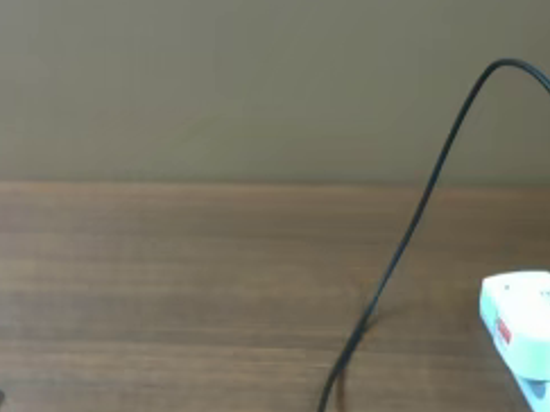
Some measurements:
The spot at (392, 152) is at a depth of 63.4 centimetres.
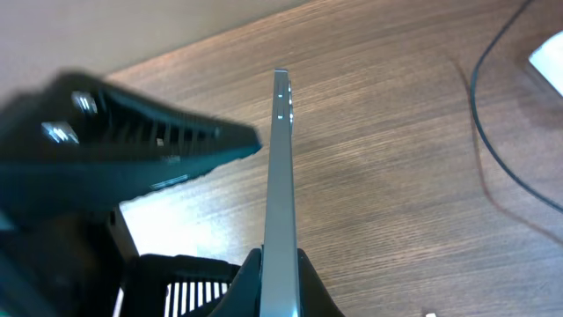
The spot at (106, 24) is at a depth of 40.3 centimetres.
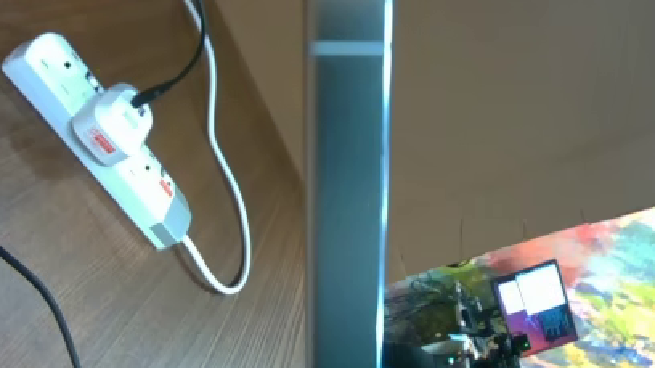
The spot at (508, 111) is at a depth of 81.7 centimetres.
